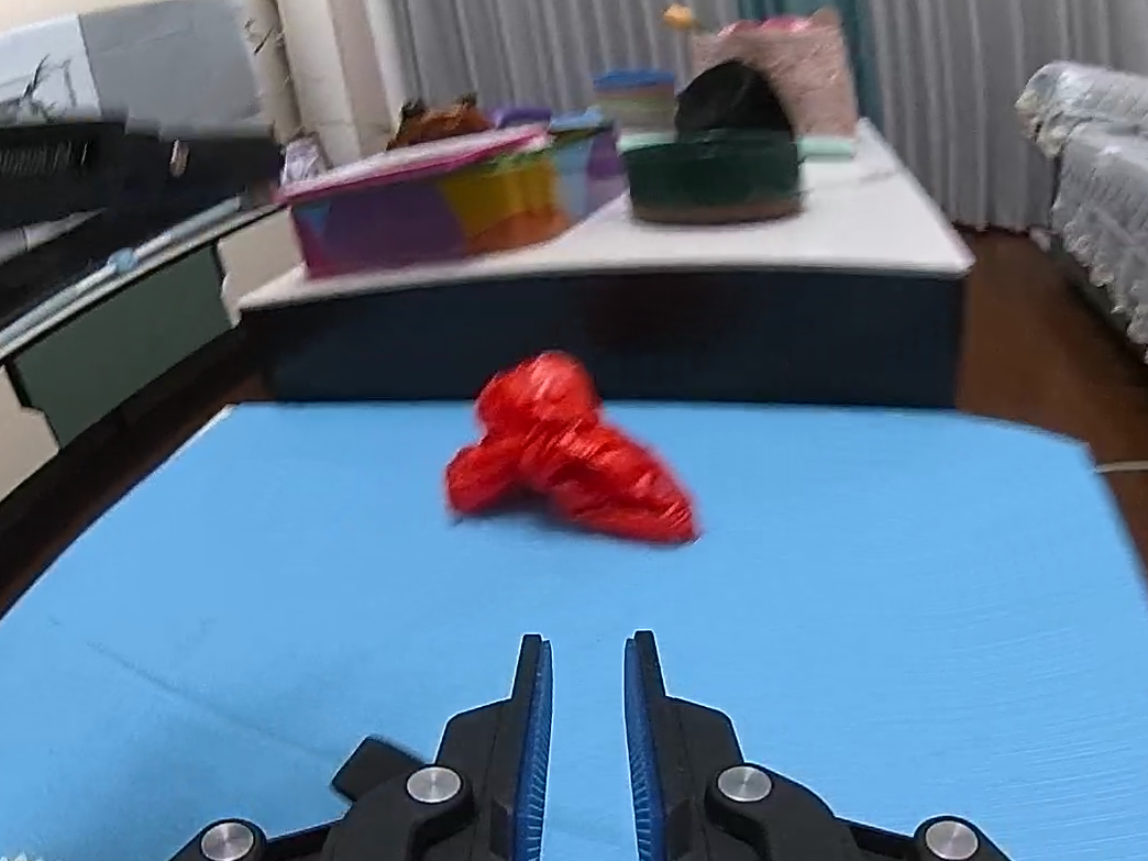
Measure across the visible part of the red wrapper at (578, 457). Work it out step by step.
True size ≈ 7.8 cm
Edges: (569, 524), (590, 377)
Size in the image = √((590 − 569)² + (524 − 377)²) = 148 px
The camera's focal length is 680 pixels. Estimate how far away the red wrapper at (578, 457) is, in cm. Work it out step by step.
Distance = focal length × true size ÷ size in the image = 680 × 7.8 ÷ 148 = 35.8 cm
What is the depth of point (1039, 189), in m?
1.659
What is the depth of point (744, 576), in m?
0.310
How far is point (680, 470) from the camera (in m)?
0.391
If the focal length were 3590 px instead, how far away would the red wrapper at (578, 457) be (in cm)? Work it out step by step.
Distance = focal length × true size ÷ size in the image = 3590 × 7.8 ÷ 148 = 189.2 cm
